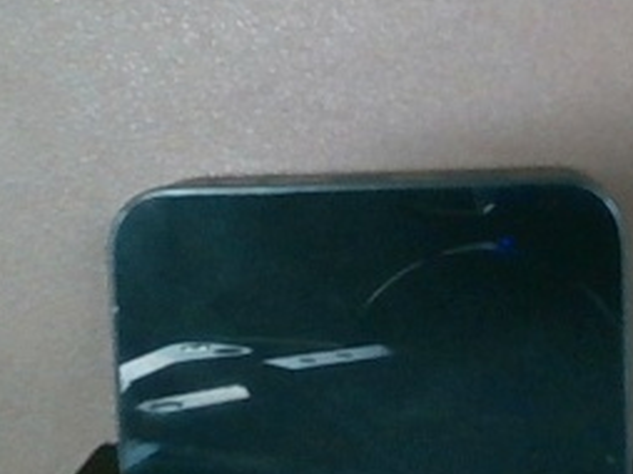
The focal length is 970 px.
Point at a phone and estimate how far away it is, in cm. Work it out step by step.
Pixel: (372, 385)
Edges: (123, 461), (626, 447)
Span in the image = √((626 − 123)² + (461 − 447)²) = 503 px
Real span ≈ 7.0 cm
Depth = focal length × real span / span in the image = 970 × 7.0 / 503 = 13.5 cm
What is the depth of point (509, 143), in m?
0.150
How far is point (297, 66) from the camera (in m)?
0.152
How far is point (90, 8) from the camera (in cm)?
15.5
